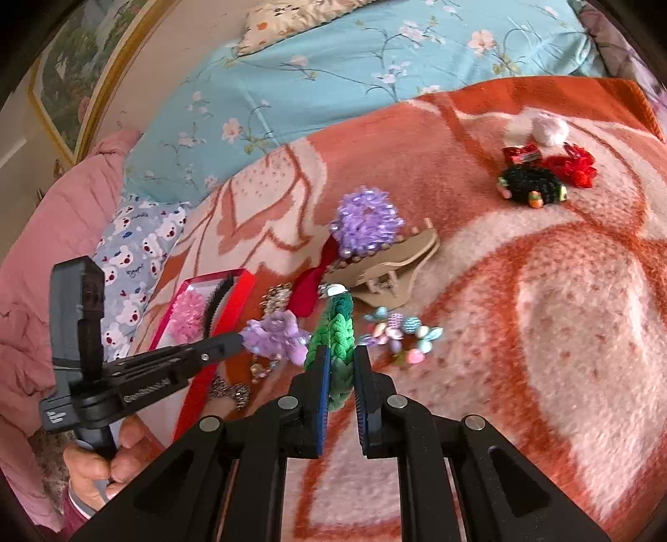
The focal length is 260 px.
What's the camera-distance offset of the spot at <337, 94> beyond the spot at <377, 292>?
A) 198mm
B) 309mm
A
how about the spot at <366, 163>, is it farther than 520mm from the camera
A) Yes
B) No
B
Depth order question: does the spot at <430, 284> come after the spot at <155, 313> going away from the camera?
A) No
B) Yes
A
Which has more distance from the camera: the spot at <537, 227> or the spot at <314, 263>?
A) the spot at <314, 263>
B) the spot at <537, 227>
A
